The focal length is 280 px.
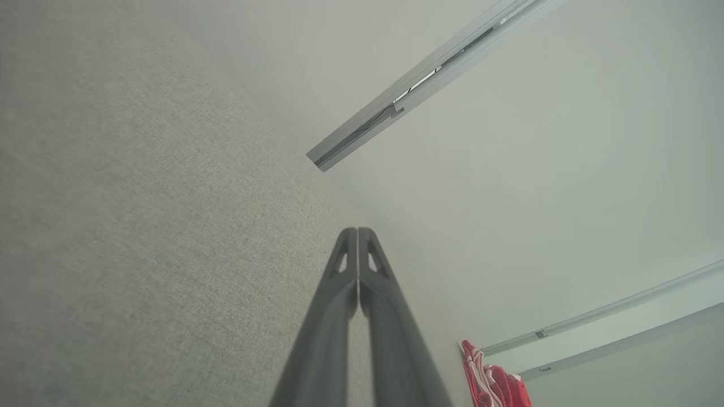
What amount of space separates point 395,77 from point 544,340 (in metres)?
1.117

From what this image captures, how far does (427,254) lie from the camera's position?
0.886 metres

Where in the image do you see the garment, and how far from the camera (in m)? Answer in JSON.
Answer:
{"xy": [495, 379], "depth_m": 0.464}

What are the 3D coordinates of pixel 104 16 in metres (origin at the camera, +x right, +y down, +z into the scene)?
(-0.211, -0.161, 0.213)

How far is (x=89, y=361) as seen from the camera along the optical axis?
0.111m

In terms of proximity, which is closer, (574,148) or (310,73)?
(310,73)

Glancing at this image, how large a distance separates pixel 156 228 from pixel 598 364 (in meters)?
1.444

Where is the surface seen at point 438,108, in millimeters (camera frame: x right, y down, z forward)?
(178, -244, 647)

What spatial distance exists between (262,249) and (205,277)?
0.181 ft

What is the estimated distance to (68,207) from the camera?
13.0 cm

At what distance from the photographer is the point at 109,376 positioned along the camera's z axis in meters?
0.114

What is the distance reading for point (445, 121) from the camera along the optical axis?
0.661 m

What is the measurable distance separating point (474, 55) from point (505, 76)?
8.6 centimetres

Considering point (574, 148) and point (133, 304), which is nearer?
point (133, 304)

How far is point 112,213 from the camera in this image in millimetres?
146

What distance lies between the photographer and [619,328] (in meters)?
1.006

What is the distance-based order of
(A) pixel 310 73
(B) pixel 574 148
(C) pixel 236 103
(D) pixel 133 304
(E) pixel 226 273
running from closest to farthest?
(D) pixel 133 304, (E) pixel 226 273, (C) pixel 236 103, (A) pixel 310 73, (B) pixel 574 148

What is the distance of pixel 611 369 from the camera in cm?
100.4
